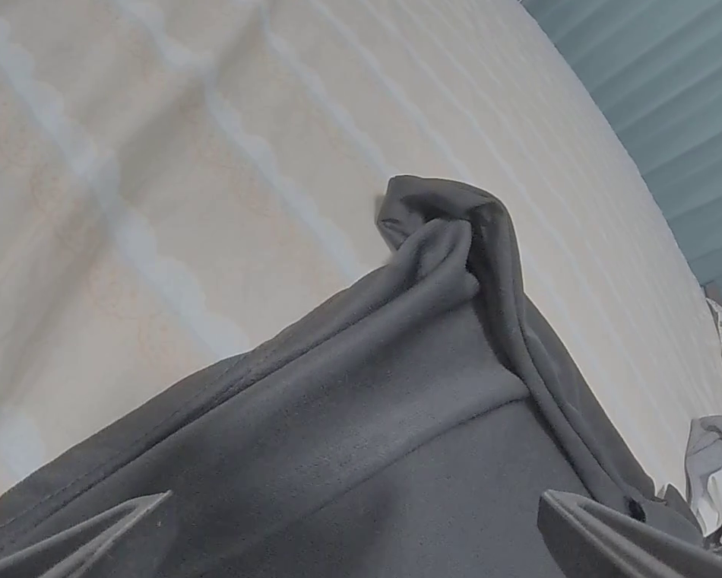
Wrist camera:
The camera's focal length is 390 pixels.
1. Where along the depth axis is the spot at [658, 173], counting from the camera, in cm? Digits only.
123.6
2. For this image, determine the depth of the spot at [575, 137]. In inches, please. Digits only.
23.6
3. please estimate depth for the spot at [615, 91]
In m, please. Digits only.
1.181
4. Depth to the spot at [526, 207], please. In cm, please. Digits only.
34.4
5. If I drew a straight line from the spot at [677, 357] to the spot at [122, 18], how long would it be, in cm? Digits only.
81.4
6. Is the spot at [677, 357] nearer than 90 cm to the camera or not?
yes
